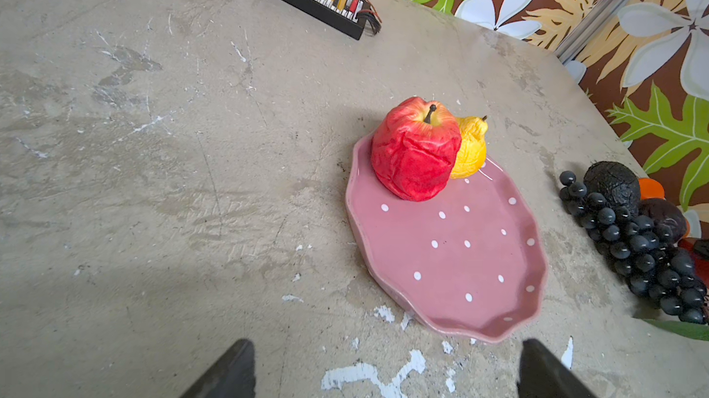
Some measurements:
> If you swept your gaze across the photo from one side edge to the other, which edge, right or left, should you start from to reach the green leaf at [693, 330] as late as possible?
left
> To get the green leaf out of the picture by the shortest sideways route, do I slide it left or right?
right
